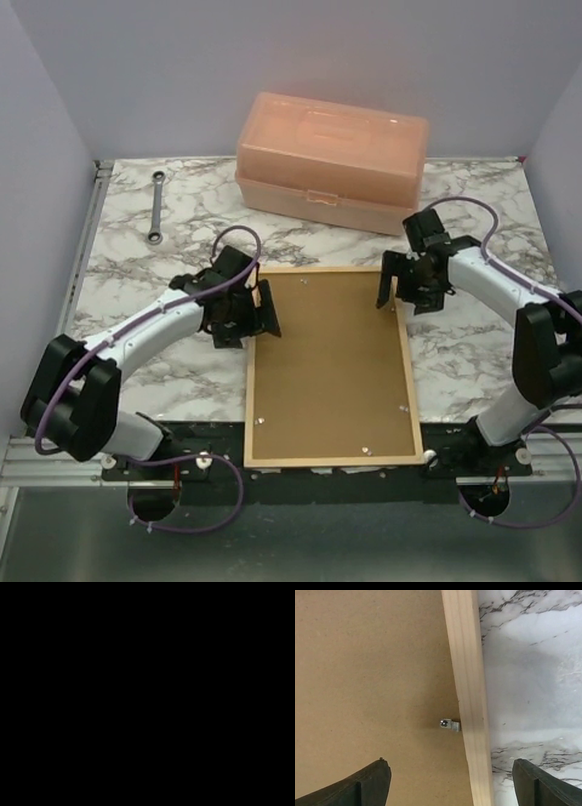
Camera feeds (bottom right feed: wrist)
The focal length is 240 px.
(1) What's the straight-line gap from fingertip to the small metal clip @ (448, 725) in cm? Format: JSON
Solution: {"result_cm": 3.8}
